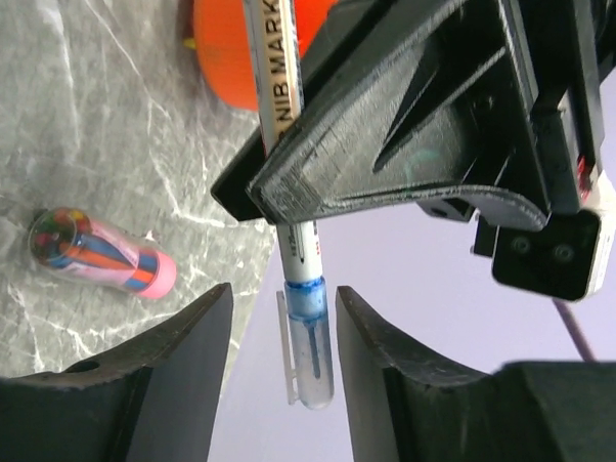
Operator: In this picture, the orange pot near x=219, y=19 is left of the gripper or right?
A) right
B) left
Robot: B
Operator: How much more forward travel do the fingers need to be level with the orange pot near x=219, y=19?
A) 1040 mm
B) 254 mm
C) 514 mm
D) 2105 mm
Robot: B
Operator: Give me the side offset to the thin white pen near x=269, y=17, measured from the fingertips.
Robot: left by 1 mm
Operator: fingertips to the thin white pen near x=269, y=17, forward component along the approach axis only?
Robot: 17 mm
